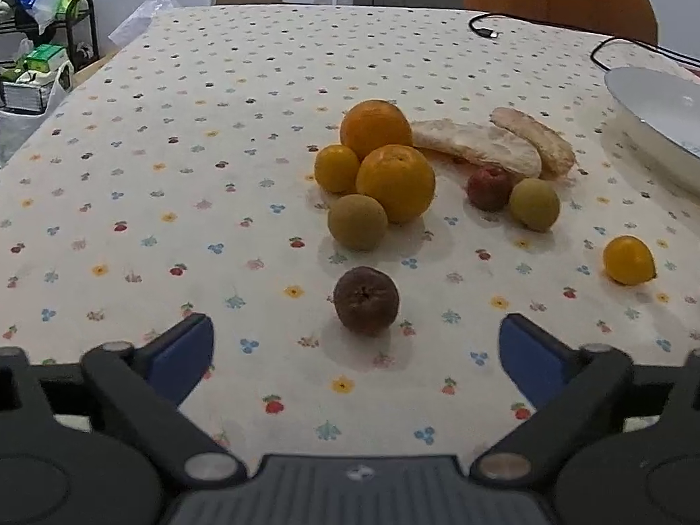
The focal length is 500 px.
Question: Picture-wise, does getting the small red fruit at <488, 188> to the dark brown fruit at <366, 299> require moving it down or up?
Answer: down

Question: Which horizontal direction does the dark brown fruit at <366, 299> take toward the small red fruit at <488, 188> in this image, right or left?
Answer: right

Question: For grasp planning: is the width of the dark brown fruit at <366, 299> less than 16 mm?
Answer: no

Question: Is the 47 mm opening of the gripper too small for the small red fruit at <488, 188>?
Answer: no

